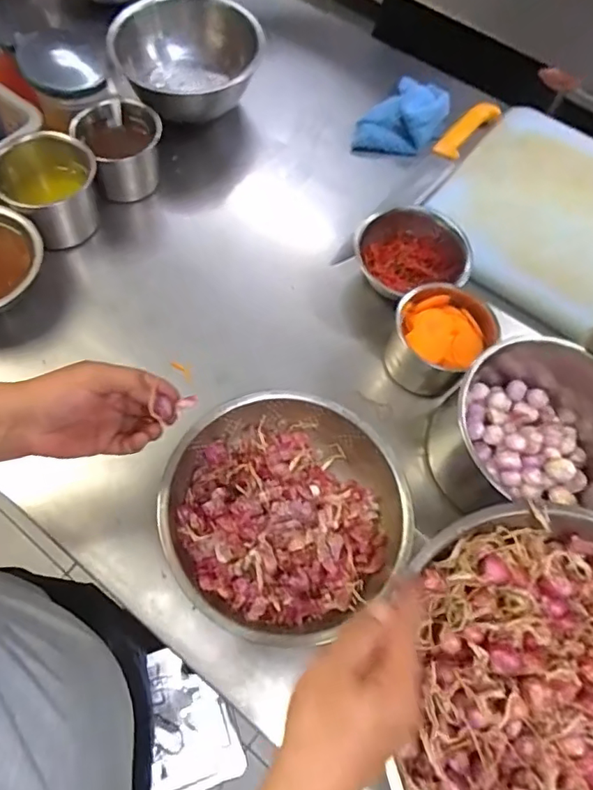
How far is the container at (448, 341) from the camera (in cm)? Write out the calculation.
Edge pixels: (390, 379), (476, 296)
True size ≈ 15.4 cm
Size in the image = √((476 - 390)² + (379 - 296)²) = 120 px
Focal length ≈ 520 px
Depth = focal length · true size / size in the image = 520 · 15.4 / 120 = 66.7 cm
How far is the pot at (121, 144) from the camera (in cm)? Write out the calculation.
Edge pixels: (113, 96), (113, 203)
True size ≈ 16.3 cm
Size in the image = 203 - 96 = 107 px
Depth = focal length · true size / size in the image = 520 · 16.3 / 107 = 79.2 cm
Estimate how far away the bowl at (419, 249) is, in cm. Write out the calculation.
Edge pixels: (355, 254), (471, 254)
True size ≈ 16.4 cm
Size in the image = 471 - 355 = 116 px
Depth = focal length · true size / size in the image = 520 · 16.4 / 116 = 73.5 cm
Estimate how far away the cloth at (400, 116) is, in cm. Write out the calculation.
Edge pixels: (367, 154), (437, 85)
True size ≈ 16.2 cm
Size in the image = √((437 - 367)² + (154 - 85)²) = 98 px
Depth = focal length · true size / size in the image = 520 · 16.2 / 98 = 86.0 cm
